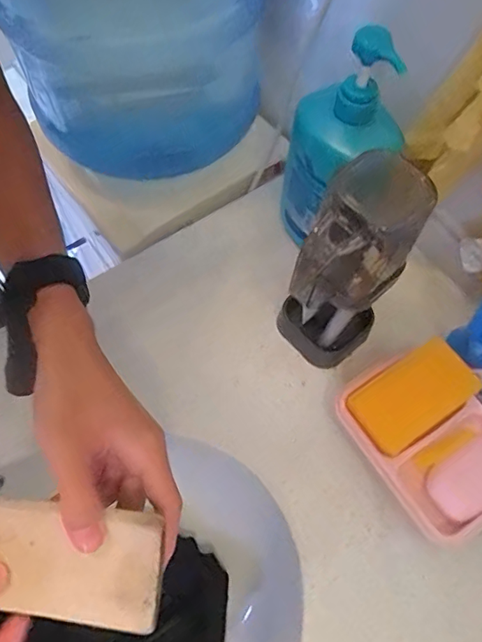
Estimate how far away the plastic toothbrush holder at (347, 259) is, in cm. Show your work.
Opposite edges: (402, 155), (304, 358)
True span ~ 19.4 cm
Span in the image = sqrt((402 - 304)**2 + (358 - 155)**2) = 225 px
Focal length ~ 500 px
Depth = focal length * true span / span in the image = 500 * 19.4 / 225 = 43.1 cm
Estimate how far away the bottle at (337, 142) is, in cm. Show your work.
Opposite edges: (405, 65), (281, 218)
True span ~ 18.8 cm
Span in the image = sqrt((405 - 281)**2 + (218 - 65)**2) = 197 px
Depth = focal length * true span / span in the image = 500 * 18.8 / 197 = 47.7 cm
